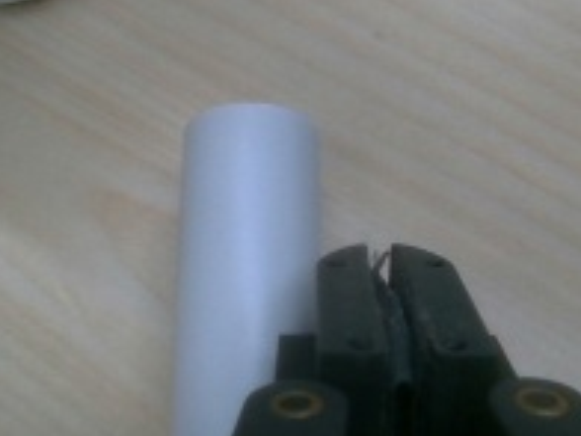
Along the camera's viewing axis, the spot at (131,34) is 15.0 cm out.
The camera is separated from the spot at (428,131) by 14.4 cm.
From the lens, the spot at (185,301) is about 10.3 cm away.
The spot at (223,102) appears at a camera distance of 14.5 cm.
